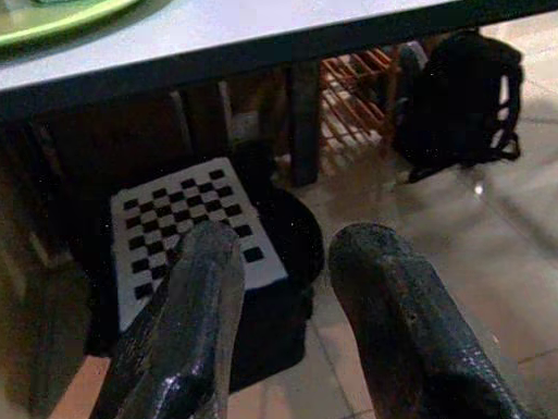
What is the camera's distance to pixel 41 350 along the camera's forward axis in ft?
2.832

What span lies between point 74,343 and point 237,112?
2.233 ft

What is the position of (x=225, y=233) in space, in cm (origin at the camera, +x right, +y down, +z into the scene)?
(-1.2, 0.5, 9.4)

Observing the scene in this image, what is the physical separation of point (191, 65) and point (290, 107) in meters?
0.887

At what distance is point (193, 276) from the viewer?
73 millimetres

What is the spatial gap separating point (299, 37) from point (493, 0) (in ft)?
0.378

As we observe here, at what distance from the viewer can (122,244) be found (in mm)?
747

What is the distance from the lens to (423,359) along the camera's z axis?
2.44 inches

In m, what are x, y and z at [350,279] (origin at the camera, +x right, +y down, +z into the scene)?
(0.014, 0.014, 0.090)

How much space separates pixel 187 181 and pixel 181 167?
0.076m

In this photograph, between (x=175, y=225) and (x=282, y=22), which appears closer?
(x=282, y=22)

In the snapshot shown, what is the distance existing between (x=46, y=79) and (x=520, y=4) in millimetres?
263

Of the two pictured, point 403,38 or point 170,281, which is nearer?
point 170,281

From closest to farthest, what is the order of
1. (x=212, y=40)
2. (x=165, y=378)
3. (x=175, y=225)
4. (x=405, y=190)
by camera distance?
(x=165, y=378), (x=212, y=40), (x=175, y=225), (x=405, y=190)

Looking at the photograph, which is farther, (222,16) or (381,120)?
(381,120)

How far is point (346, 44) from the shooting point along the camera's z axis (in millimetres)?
242

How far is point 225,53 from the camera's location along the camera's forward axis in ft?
0.735

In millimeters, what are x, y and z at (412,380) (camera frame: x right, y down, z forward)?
(19, 25, 65)

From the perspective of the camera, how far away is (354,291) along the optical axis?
0.089 meters

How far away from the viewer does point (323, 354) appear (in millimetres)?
829

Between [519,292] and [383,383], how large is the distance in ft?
3.052

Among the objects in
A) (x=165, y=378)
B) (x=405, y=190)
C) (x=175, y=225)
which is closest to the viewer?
(x=165, y=378)

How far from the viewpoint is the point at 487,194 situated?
107.3 cm
